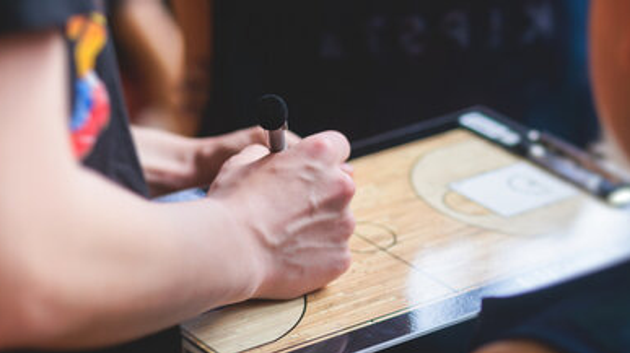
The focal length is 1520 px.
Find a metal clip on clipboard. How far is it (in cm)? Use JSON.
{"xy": [555, 158], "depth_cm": 114.0}
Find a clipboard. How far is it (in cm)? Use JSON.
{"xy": [433, 248], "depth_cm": 103.6}
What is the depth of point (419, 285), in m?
1.00
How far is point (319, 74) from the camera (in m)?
1.33
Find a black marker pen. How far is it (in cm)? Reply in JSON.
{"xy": [274, 119], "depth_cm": 101.5}
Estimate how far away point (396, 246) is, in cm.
104.2
